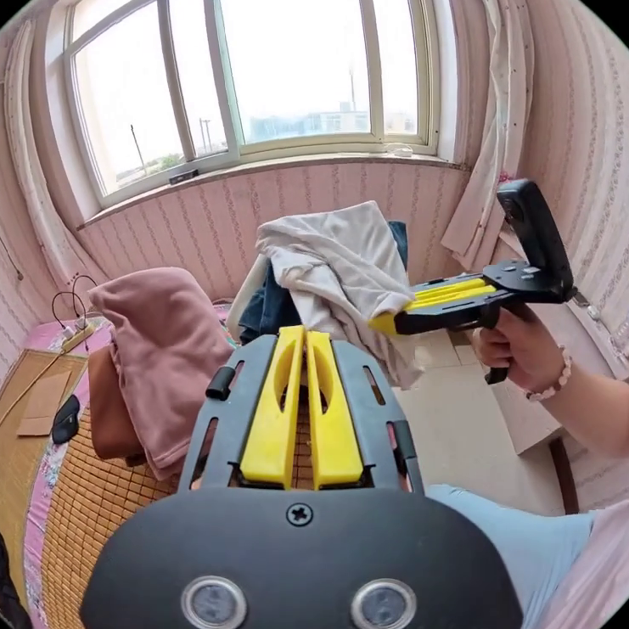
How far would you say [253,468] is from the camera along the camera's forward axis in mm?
58

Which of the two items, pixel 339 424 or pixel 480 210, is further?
pixel 480 210

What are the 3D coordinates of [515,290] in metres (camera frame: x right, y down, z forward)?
(0.156, -0.021, 0.146)

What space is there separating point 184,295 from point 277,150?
1.03m

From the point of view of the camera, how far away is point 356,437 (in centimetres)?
6.9

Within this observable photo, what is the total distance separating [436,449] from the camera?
875 mm

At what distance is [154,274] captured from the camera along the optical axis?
0.32 m

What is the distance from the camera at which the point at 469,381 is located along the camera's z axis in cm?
109.6

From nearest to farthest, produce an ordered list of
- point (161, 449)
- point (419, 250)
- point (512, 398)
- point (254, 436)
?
point (254, 436), point (161, 449), point (512, 398), point (419, 250)

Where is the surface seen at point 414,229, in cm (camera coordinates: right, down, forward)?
(52.6, -45.1, 115.7)

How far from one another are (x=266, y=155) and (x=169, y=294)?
1.02m

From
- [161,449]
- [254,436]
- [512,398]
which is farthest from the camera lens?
[512,398]

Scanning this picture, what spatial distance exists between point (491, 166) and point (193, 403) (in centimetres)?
131.3

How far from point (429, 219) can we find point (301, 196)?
2.161 feet

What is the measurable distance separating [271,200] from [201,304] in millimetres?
870

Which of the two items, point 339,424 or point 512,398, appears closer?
point 339,424

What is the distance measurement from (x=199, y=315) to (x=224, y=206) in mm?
916

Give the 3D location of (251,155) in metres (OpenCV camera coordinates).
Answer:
(-0.304, -0.783, 1.009)

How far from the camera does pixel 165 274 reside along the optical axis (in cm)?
32.8

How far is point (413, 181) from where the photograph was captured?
0.98m

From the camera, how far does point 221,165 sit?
100.5 centimetres

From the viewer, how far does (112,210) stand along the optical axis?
3.139 ft

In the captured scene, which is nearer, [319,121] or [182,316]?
[182,316]
